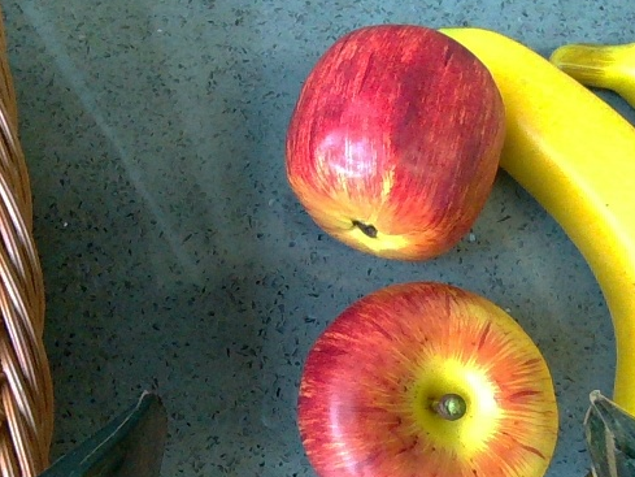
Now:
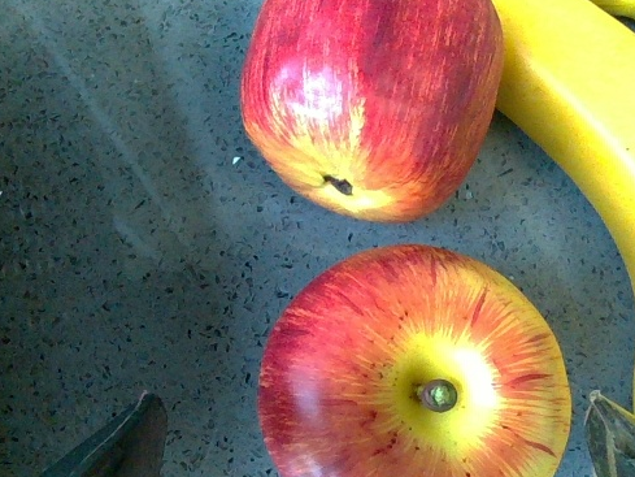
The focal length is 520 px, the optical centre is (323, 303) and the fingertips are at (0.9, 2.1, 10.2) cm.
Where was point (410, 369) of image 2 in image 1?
[428, 385]
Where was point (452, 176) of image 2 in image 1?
[462, 225]
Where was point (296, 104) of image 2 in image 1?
[338, 166]
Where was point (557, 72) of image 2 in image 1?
[549, 139]
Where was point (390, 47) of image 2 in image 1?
[416, 125]
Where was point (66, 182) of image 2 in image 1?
[124, 216]
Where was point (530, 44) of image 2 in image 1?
[526, 114]
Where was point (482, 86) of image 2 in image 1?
[488, 154]
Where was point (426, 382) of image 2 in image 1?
[440, 396]
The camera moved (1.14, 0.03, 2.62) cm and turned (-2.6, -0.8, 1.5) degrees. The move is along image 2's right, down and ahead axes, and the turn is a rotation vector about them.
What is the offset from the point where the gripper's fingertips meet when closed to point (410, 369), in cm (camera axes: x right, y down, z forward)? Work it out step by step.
Match in image 1: (428, 385)
Lens distortion: small
Corrected for the turn = (428, 385) rotated by (2.6, 0.8, -1.5) degrees = (437, 358)
Disparity in x = 437 − 410 = 27 px
Pixels from centre = 437 − 323 = 114 px
Depth = (focal length × move right − pixels from centre × move ahead) ÷ disparity = (520 × 1.14 − 114 × 2.62) ÷ 27 = (592.8 − 298.68) ÷ 27 = 294.12 ÷ 27 = 10.9 cm
Right of the camera = (x − centre x) × depth ÷ focal length = (410 − 323) × 10.9 ÷ 520 = 1.8 cm
Down from the camera = (y − centre y) × depth ÷ focal length = (369 − 303) × 10.9 ÷ 520 = 1.4 cm
From the fingertips = (right, down, depth) − fingertips = (1.8, 1.4, 10.9) − (0.9, 2.1, 10.2) = (0.9, -0.7, 0.7) cm
Between the fingers? maybe
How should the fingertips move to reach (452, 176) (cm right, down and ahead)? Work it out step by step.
Match in image 1: (462, 225)
Lens distortion: small
Corrected for the turn = (462, 225) rotated by (2.6, 0.8, -1.5) degrees = (469, 197)
Disparity in y = 197 − 176 = 21 px
Pixels from centre = 197 − 303 = -106 px
Depth = (focal length × move down − pixels from centre × move ahead) ÷ disparity = (520 × 0.03 − (-106) × 2.62) ÷ 21 = (15.6 − (-277.72)) ÷ 21 = 293.32 ÷ 21 = 14.0 cm
Right of the camera = (x − centre x) × depth ÷ focal length = (452 − 323) × 14.0 ÷ 520 = 3.5 cm
Down from the camera = (y − centre y) × depth ÷ focal length = (176 − 303) × 14.0 ÷ 520 = -3.4 cm
From the fingertips = (right, down, depth) − fingertips = (3.5, -3.4, 14.0) − (0.9, 2.1, 10.2) = (2.6, -5.5, 3.8) cm
Between the fingers? no
